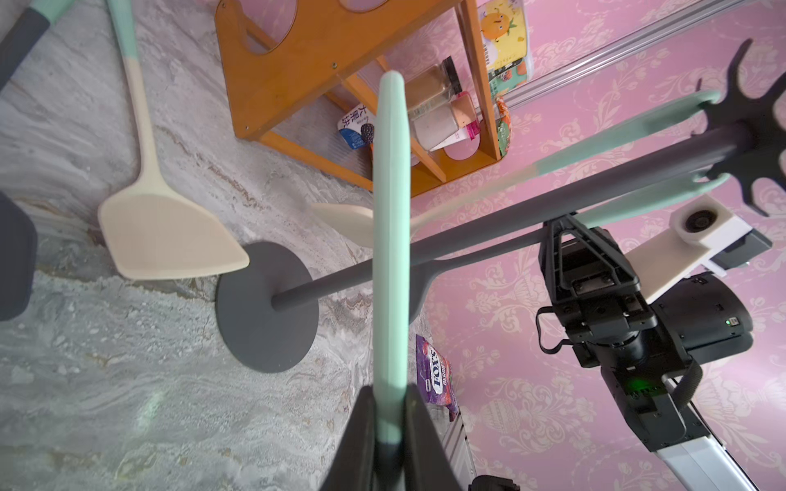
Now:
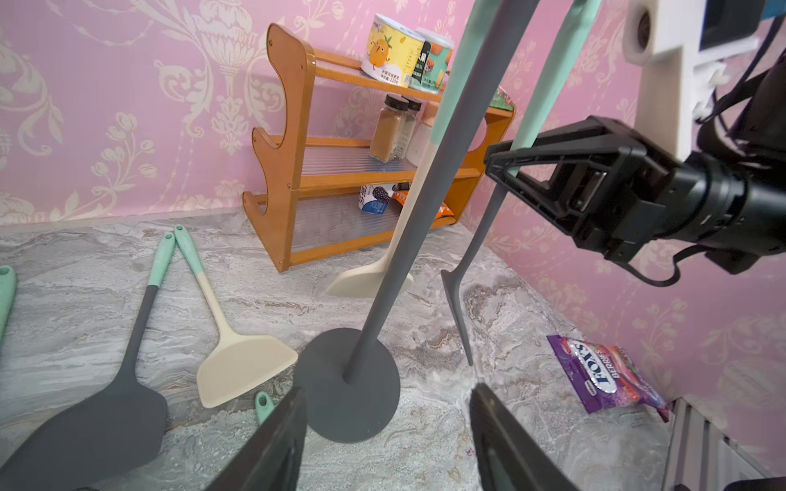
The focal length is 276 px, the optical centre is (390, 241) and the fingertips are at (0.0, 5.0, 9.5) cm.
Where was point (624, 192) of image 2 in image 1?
[610, 301]
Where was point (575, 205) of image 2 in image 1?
[575, 286]
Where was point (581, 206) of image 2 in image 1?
[579, 290]
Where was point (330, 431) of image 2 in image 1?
[241, 352]
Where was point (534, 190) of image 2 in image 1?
[561, 256]
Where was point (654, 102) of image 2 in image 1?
[654, 257]
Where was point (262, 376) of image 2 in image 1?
[201, 268]
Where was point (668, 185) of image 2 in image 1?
[642, 319]
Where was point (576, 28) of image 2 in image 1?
[688, 191]
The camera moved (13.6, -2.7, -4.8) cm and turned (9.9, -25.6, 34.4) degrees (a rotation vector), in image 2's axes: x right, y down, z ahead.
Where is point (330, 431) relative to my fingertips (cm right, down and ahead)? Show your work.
In image 1: (241, 352)
Lens distortion: small
With the camera's turn undone = (241, 352) rotated by (-9.9, 25.6, -34.4) degrees = (464, 432)
Disparity in x = 464 − 330 = 134 px
Pixels from centre = 464 − 390 = 74 px
Depth = (focal length × move right − pixels from centre × move ahead) ÷ disparity = (276 × 13.6 − 74 × (-4.8)) ÷ 134 = (3753.6 − (-355.2)) ÷ 134 = 4108.8 ÷ 134 = 30.7 cm
Right of the camera ≈ -6.6 cm
Down from the camera ≈ 19.9 cm
From the fingertips = (right, down, depth) − fingertips = (-6.6, 19.9, 30.7) − (0.0, 5.0, 9.5) = (-6.6, 14.9, 21.2) cm
Between the fingers? no
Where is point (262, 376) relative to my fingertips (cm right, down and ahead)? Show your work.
In image 1: (201, 268)
Lens distortion: small
With the camera's turn undone = (201, 268) rotated by (-9.9, 25.6, -34.4) degrees = (390, 367)
Disparity in x = 390 − 262 = 128 px
Pixels from centre = 390 − 390 = 0 px
Depth = (focal length × move right − pixels from centre × move ahead) ÷ disparity = (276 × 13.6 − 0 × (-4.8)) ÷ 128 = (3753.6 − 0) ÷ 128 = 3753.6 ÷ 128 = 29.3 cm
Right of the camera ≈ -13.6 cm
Down from the camera ≈ 13.5 cm
From the fingertips = (right, down, depth) − fingertips = (-13.6, 13.5, 29.3) − (0.0, 5.0, 9.5) = (-13.6, 8.5, 19.8) cm
Between the fingers? no
